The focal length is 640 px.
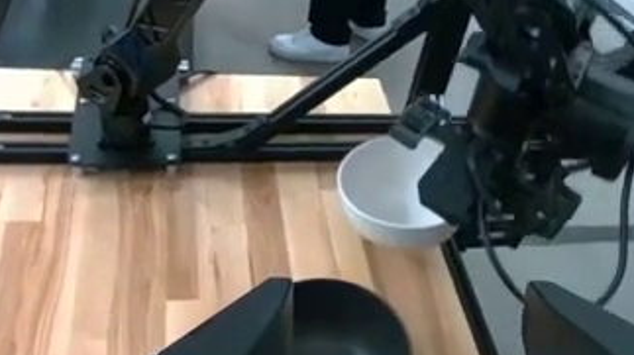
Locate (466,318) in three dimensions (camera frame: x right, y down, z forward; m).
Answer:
(0.168, 0.159, 0.697)

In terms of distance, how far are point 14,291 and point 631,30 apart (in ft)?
1.99

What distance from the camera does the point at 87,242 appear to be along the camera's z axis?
0.71 metres

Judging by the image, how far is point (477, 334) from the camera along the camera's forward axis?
2.233 ft

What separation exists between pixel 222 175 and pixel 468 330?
1.162 feet

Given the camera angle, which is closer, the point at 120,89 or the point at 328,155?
the point at 120,89

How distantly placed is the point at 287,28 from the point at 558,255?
1.42 m

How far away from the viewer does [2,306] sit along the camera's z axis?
2.084 feet

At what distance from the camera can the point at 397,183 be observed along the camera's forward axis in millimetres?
731

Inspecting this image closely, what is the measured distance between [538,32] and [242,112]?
1.623ft

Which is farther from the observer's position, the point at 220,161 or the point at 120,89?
the point at 220,161

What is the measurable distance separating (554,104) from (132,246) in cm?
47.0

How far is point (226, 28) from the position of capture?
8.593 ft

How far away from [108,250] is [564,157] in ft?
1.57

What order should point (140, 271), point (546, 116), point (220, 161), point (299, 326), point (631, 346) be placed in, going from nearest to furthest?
point (631, 346) < point (546, 116) < point (299, 326) < point (140, 271) < point (220, 161)

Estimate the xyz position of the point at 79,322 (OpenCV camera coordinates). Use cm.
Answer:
(-23.1, 14.3, 63.3)

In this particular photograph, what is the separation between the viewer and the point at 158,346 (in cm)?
62.5

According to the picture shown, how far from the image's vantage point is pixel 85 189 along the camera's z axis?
30.05 inches

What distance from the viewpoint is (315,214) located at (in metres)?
0.78

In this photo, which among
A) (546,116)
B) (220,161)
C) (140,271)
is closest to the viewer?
(546,116)

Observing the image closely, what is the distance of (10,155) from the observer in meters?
0.78

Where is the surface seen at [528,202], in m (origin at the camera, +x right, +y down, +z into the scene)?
(0.175, 0.021, 0.514)

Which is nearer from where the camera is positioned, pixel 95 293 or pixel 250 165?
pixel 95 293
